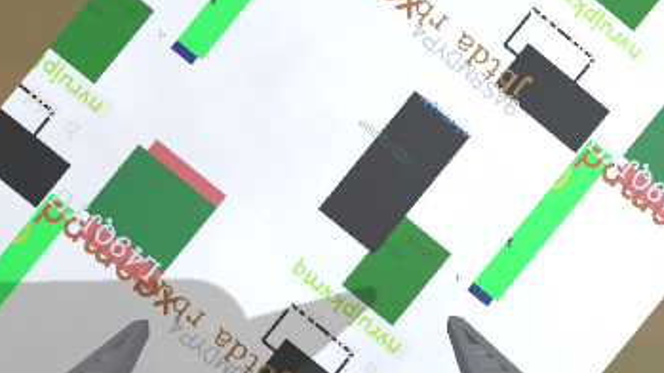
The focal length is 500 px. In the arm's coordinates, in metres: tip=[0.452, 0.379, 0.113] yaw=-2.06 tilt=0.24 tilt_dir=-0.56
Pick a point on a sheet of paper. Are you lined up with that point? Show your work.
Sheet of paper: pixel (356, 143)
Spot straight below the gripper: (302, 292)
Error right in the image ≈ 0.019 m
Error up in the image ≈ 0.050 m
Image right, in the arm's axes = (cos(yaw), sin(yaw)) = (cos(-2.06), sin(-2.06)) = (-0.470, -0.883)
Image up, in the arm's axes = (-sin(yaw), cos(yaw)) = (0.883, -0.470)
Move = error right × image right + error up × image up = 0.019 × (-0.470, -0.883) + 0.050 × (0.883, -0.470) = (0.035, -0.040) m
New position = tip + move = (0.452, 0.379) + (0.035, -0.040) = (0.487, 0.339) m
Length of the move = √(0.035² + (-0.040)²) = 0.053 m
Lined up (within 0.02 m)? 0.053 ≥ 0.02, so no
